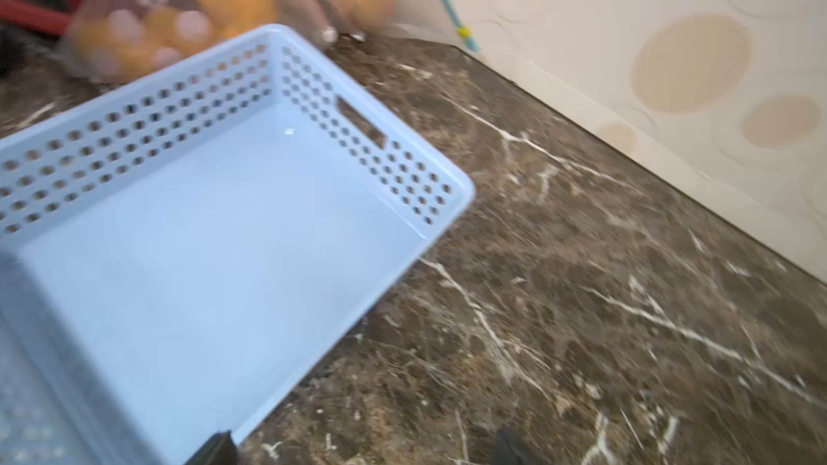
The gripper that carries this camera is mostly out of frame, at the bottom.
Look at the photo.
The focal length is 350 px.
Q1. Is the gripper currently to the right of the blue basket at [125, 270], so that it must move left?
A1. Yes

Q2. How far forward until the jaws are level with the blue basket at [125, 270]? [mm]
A2. 188 millimetres

